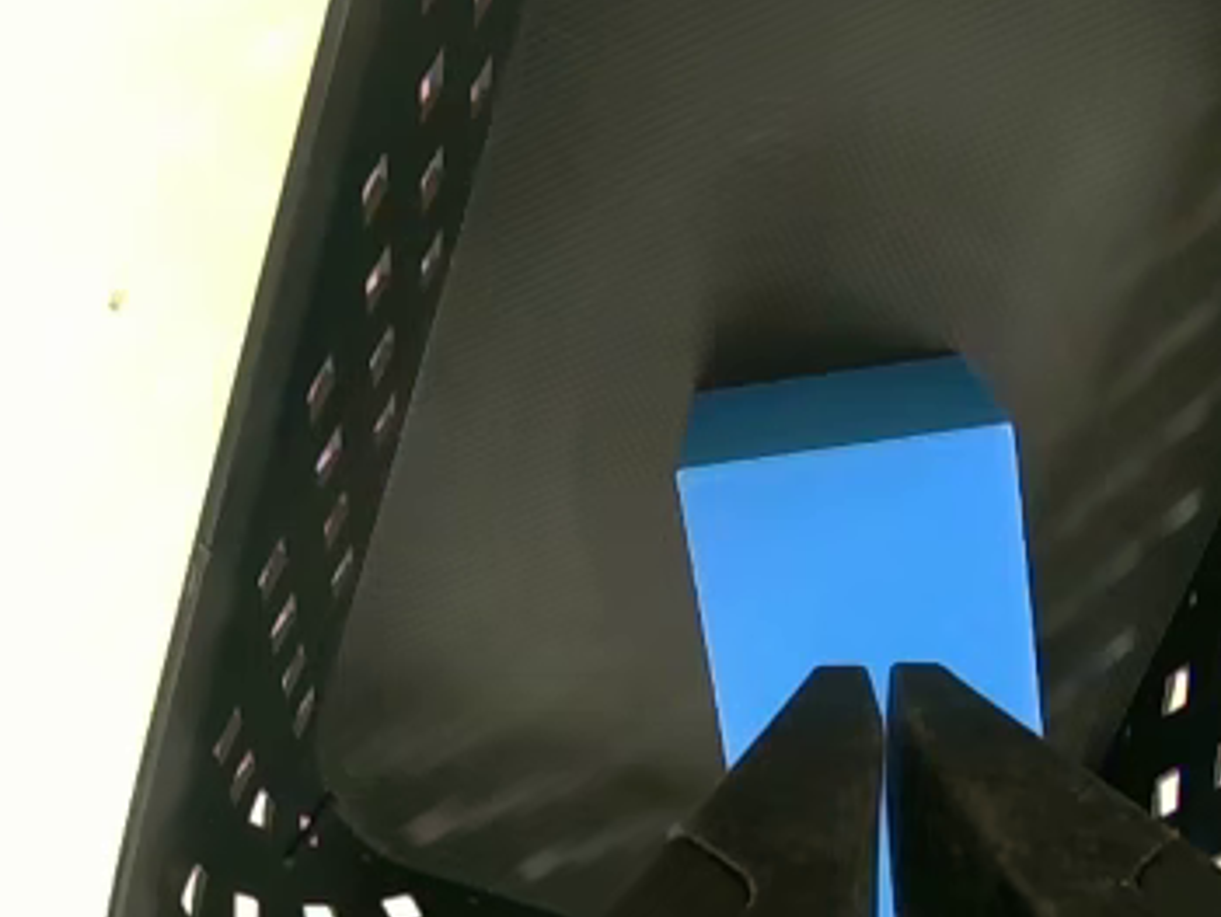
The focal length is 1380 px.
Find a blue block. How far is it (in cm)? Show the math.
Pixel: (849, 500)
Edges: (694, 575), (1024, 541)
Size in pixels = √((1024 − 694)² + (575 − 541)²) = 332 px
Real size ≈ 3.9 cm
Distance from the camera = focal length × real size / size in pixels = 1380 × 3.9 / 332 = 16.2 cm
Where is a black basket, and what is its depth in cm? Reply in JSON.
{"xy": [1051, 15], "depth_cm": 18.7}
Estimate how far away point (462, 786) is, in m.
0.218
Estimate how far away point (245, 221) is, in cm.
19.8
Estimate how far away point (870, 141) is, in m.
0.191
